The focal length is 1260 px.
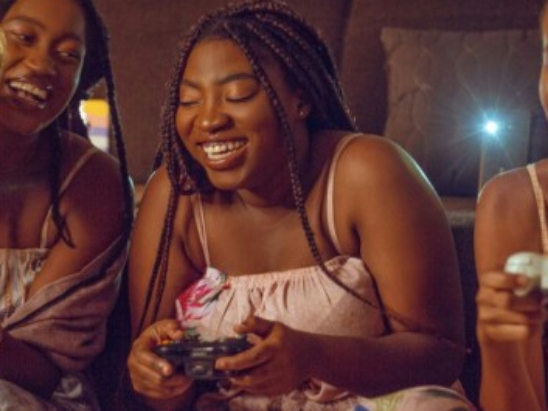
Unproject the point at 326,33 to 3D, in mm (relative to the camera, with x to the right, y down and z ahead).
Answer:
(118, -386, 2839)

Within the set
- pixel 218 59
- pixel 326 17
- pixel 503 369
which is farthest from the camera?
pixel 326 17

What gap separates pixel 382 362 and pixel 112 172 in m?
0.54

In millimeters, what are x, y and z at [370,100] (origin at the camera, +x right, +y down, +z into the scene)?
(209, -229, 2745)

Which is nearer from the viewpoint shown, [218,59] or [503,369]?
[503,369]

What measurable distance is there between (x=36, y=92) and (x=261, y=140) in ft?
1.05

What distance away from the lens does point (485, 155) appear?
2323 millimetres

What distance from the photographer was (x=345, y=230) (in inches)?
65.6

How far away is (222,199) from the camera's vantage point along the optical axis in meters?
1.77

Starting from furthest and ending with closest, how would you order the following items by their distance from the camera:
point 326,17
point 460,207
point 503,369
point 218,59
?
1. point 326,17
2. point 460,207
3. point 218,59
4. point 503,369

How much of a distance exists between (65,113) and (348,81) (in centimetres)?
101

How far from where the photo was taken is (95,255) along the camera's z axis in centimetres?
178

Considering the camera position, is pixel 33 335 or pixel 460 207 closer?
pixel 33 335

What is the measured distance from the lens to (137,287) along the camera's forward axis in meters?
1.74

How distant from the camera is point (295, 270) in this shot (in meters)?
1.67

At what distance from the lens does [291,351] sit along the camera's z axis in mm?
1469

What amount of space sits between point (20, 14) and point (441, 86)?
106 centimetres

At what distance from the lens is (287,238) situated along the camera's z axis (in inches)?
67.3

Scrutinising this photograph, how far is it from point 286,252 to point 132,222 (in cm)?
29

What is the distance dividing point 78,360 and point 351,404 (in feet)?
1.27

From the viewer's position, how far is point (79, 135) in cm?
195

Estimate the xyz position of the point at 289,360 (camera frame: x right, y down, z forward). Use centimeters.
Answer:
(2, 18, 147)

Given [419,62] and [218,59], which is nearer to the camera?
[218,59]
